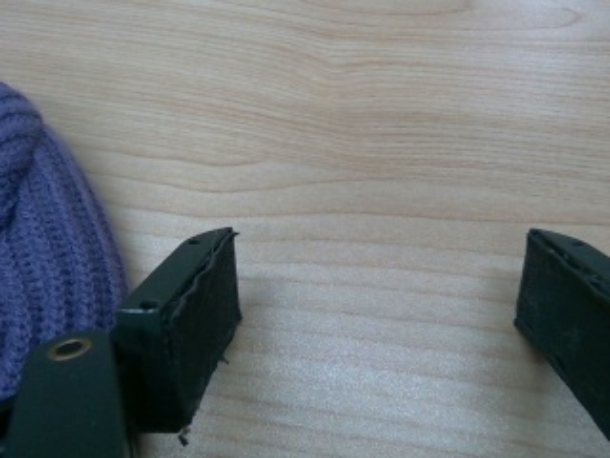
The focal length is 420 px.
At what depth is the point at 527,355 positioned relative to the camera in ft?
0.312

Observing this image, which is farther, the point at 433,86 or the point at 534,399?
the point at 433,86

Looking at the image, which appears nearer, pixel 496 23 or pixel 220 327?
pixel 220 327

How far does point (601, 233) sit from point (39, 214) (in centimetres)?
15.0

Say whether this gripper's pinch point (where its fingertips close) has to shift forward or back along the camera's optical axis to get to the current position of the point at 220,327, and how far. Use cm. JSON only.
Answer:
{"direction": "back", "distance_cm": 3.0}

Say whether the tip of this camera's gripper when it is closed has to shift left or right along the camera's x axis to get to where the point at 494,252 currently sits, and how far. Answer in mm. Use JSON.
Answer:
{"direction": "right", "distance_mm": 32}

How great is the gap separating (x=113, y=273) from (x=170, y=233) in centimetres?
1.8

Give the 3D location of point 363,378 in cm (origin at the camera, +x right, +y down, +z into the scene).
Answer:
(1.4, 3.5, 9.7)

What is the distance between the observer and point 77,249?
4.28 inches

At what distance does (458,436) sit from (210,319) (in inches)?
2.36

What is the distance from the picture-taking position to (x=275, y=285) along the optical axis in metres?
0.109

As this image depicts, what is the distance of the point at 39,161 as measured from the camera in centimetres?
11.8

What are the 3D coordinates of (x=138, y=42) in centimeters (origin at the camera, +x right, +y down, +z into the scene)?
(-6.3, -7.1, 16.3)

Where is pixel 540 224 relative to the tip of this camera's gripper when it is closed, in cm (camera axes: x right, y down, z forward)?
(4.8, -0.8, 0.0)

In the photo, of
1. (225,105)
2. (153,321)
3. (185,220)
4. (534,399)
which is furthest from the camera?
(225,105)

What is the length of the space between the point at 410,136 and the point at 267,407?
8.9 centimetres

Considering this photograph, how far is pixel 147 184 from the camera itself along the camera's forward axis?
0.423 ft

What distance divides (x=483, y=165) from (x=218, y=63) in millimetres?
100

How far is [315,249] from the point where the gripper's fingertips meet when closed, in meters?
0.016

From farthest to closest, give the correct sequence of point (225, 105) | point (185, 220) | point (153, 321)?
point (225, 105), point (185, 220), point (153, 321)

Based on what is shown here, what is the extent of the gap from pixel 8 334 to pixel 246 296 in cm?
5.4

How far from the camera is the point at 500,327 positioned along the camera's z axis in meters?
0.099

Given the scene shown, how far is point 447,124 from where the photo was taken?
0.431 ft

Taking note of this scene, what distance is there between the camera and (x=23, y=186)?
0.114 m

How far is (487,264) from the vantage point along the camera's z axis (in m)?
0.107

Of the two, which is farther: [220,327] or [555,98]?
[555,98]

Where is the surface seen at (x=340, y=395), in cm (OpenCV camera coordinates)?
(0.8, 3.9, 9.5)
